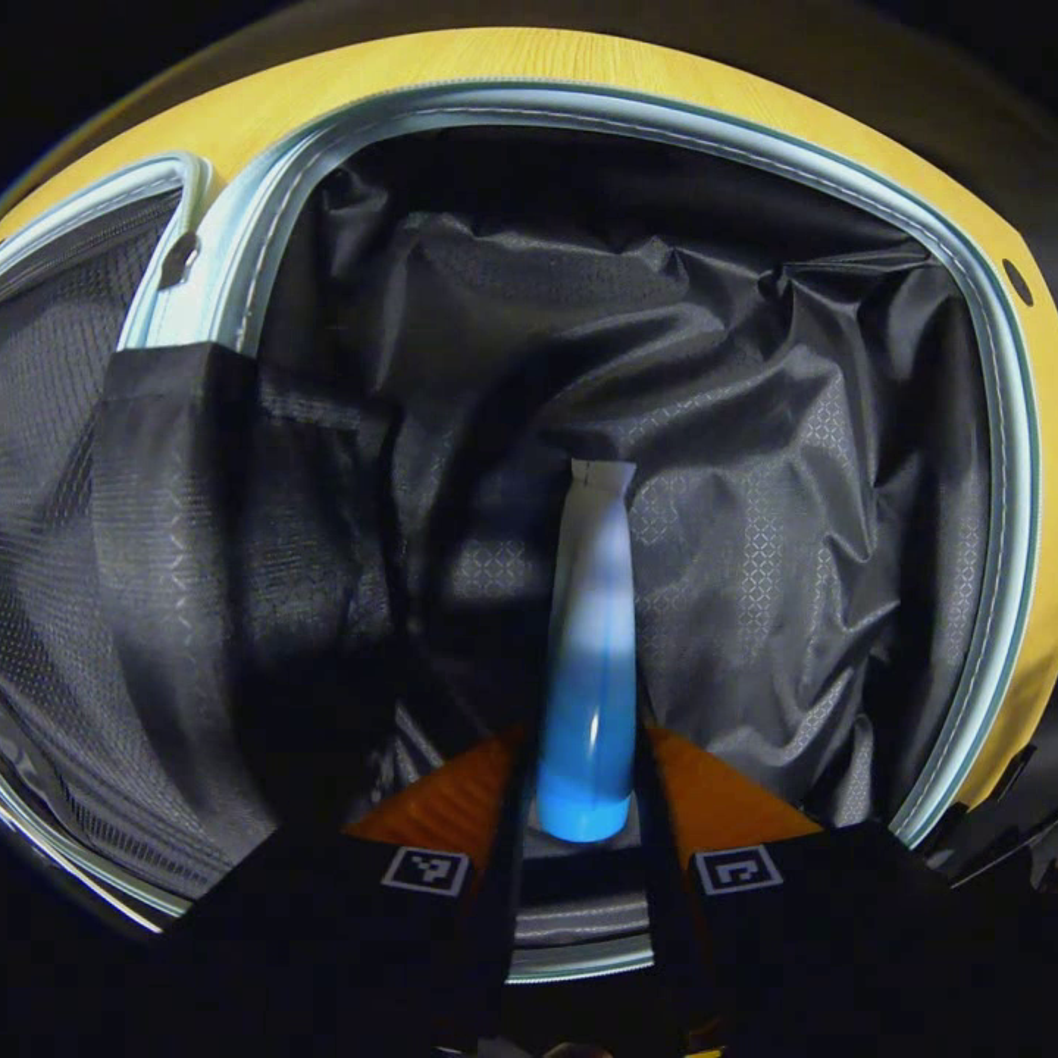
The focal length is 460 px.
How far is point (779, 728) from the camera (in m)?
0.166
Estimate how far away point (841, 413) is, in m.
0.151
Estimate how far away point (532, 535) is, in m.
0.137
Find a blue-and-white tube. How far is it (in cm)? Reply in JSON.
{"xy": [591, 663], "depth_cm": 11.5}
